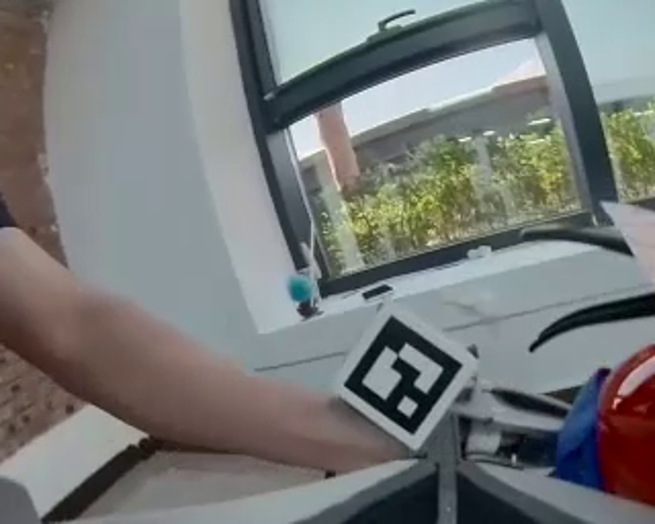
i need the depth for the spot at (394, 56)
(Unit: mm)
roughly 846 mm
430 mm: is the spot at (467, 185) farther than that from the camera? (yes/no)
yes
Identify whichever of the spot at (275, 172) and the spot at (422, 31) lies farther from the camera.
the spot at (275, 172)
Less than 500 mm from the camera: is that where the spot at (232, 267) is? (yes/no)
no
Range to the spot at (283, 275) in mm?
roughly 1018 mm
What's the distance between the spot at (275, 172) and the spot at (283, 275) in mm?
roughly 331 mm
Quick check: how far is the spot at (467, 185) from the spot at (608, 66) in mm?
roughly 573 mm
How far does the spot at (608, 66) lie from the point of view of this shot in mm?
roughly 589 mm
